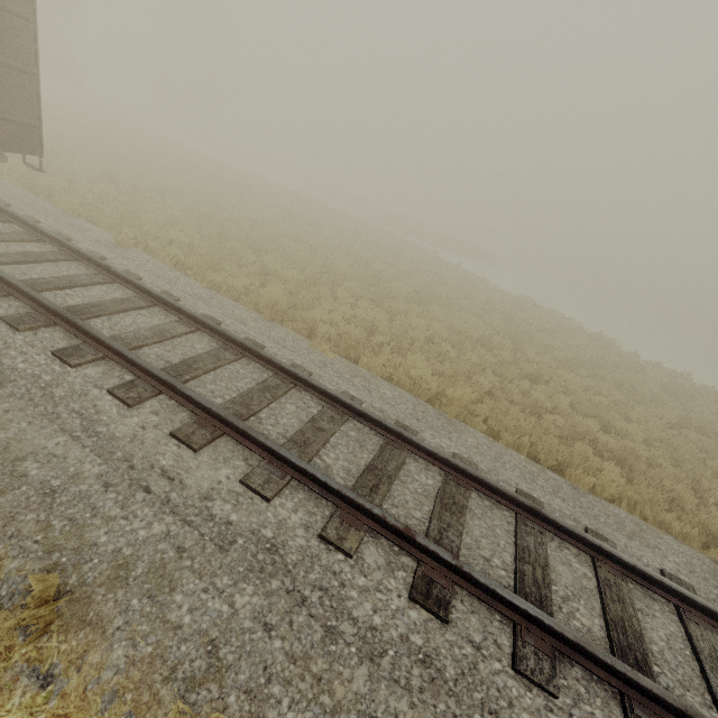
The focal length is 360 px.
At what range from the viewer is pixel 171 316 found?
616 cm

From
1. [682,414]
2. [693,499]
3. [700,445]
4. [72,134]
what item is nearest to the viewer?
[693,499]

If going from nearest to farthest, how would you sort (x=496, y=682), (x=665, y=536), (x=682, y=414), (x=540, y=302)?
(x=496, y=682) → (x=665, y=536) → (x=682, y=414) → (x=540, y=302)

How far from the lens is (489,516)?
4582 mm

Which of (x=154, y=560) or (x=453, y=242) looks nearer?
(x=154, y=560)

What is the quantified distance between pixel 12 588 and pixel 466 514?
4252mm

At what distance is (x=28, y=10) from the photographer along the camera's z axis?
6.75m

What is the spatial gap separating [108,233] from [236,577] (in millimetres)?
9273

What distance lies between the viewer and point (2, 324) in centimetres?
461

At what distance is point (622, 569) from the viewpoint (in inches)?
175

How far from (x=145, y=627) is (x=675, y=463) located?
11579mm

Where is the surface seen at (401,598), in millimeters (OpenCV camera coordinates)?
(384, 2187, 3277)

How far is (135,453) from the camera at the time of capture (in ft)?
12.2

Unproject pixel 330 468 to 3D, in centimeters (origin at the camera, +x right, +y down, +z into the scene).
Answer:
(-35, 133, 437)

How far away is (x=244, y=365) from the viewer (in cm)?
566

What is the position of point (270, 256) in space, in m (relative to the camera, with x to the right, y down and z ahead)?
(-2.94, -3.43, 11.98)

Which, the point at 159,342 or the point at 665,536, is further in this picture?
the point at 665,536

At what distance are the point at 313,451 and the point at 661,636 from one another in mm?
4292

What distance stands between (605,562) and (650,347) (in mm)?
31830

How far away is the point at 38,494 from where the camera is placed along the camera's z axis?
3.15 metres

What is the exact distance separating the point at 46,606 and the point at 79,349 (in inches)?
124

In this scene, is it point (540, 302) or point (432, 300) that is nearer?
point (432, 300)
